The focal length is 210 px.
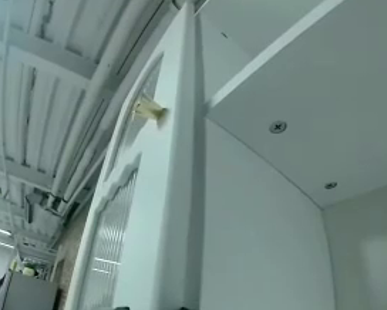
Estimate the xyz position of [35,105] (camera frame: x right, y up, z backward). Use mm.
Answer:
(-1426, 530, -1685)

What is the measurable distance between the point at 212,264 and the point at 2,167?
10.727 feet

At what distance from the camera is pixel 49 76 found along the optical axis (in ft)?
4.88

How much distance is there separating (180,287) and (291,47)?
0.16 metres

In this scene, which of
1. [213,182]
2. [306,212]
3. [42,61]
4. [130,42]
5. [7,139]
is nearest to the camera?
[213,182]

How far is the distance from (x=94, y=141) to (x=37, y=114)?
86.6 centimetres

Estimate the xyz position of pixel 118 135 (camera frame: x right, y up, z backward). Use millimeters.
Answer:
(-144, 41, -409)

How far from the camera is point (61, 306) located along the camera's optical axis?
1.36m

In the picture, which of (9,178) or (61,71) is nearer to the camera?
(61,71)

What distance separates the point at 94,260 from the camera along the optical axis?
0.731ft

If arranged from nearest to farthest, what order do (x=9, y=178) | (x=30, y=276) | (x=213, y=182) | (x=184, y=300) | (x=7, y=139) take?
(x=184, y=300), (x=213, y=182), (x=30, y=276), (x=7, y=139), (x=9, y=178)

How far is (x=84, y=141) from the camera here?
1.57 meters

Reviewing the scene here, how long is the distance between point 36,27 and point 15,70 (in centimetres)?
47.2

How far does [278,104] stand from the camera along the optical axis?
16.3cm

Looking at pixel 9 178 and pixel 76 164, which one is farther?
pixel 9 178

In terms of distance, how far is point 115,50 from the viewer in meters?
1.00

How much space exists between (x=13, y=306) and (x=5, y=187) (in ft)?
6.56

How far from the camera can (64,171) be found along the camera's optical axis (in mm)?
1767

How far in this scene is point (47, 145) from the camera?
211.3cm

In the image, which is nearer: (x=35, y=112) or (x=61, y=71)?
(x=61, y=71)

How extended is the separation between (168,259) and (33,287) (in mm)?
2274

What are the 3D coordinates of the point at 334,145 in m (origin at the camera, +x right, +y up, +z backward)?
(0.130, 0.013, -0.190)

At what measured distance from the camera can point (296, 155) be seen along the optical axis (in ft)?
0.67
